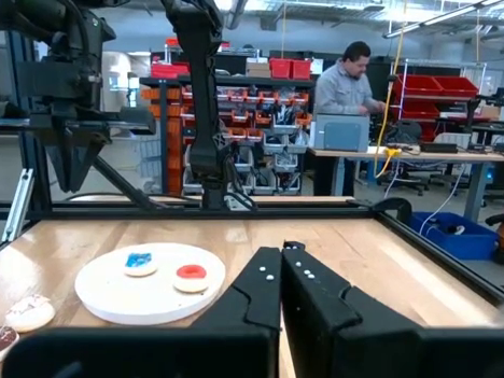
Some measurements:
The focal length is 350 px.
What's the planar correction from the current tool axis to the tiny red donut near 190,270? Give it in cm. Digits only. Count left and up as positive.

(+8.6, -20.6)

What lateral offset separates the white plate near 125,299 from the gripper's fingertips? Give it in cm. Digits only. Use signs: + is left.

+15.8

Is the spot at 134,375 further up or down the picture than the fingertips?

down

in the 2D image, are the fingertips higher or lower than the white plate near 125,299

higher

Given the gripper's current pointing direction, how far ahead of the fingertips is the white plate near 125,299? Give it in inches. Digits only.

10.1

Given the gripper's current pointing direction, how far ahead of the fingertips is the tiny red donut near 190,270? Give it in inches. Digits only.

12.2

